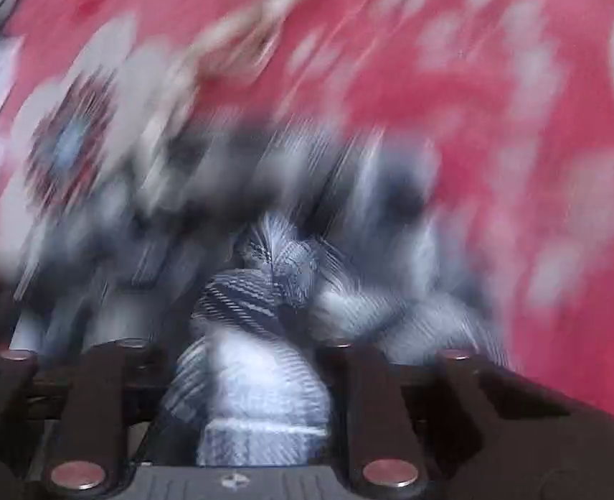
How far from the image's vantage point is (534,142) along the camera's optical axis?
0.192 metres

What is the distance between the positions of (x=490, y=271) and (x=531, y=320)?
2.4cm

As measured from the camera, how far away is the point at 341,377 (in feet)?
0.307

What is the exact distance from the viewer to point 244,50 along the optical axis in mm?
293

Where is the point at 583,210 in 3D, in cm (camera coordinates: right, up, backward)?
(10.1, 1.2, -17.6)

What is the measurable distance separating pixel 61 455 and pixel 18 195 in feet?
1.451

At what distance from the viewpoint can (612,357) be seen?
0.520ft

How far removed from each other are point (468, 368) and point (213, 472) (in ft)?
0.164

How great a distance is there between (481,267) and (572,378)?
54mm

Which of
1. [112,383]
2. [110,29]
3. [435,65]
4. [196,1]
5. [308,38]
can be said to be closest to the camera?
[112,383]

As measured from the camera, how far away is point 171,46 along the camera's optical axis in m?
0.346

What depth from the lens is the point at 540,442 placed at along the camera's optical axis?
0.069 metres

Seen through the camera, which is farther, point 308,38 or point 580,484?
point 308,38

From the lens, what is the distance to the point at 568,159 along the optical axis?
0.599 ft

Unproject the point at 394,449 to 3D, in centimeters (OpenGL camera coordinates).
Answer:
(1.3, -2.8, -7.0)

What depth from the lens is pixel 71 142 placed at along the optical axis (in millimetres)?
400

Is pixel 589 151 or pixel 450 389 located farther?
pixel 589 151

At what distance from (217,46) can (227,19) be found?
0.022 metres

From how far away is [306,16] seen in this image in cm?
27.6

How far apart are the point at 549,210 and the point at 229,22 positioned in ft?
0.735

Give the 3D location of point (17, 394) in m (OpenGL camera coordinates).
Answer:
(-0.046, -0.024, -0.076)

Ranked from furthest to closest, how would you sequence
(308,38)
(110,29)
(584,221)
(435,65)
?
(110,29) → (308,38) → (435,65) → (584,221)

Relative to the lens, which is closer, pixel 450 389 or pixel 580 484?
pixel 580 484
